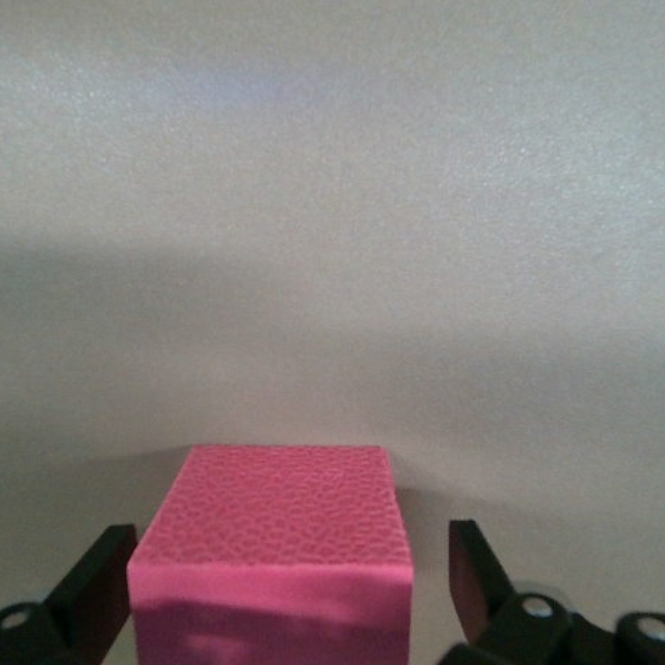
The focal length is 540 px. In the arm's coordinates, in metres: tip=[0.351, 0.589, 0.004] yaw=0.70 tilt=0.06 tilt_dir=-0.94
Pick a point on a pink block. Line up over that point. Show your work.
Pink block: pixel (273, 560)
Where the gripper would land: (294, 529)
Gap right in the picture ≈ -0.001 m
Gap up in the picture ≈ 0.020 m, after correcting for the viewing angle (in raw pixels, the point is below the landing spot)
Picture right, in the arm's axes = (cos(yaw), sin(yaw)) = (cos(0.70), sin(0.70)) = (0.765, 0.644)
Picture up, in the arm's axes = (-sin(yaw), cos(yaw)) = (-0.644, 0.765)
Move = gap right × picture right + gap up × picture up = -0.001 × (0.765, 0.644) + 0.020 × (-0.644, 0.765) = (-0.014, 0.015) m
Goal = tip + move = (0.351, 0.589) + (-0.014, 0.015) = (0.337, 0.604) m
Length of the move = √((-0.014)² + 0.015²) = 0.021 m
Lined up already (within 0.02 m)? 0.021 ≥ 0.02, so no
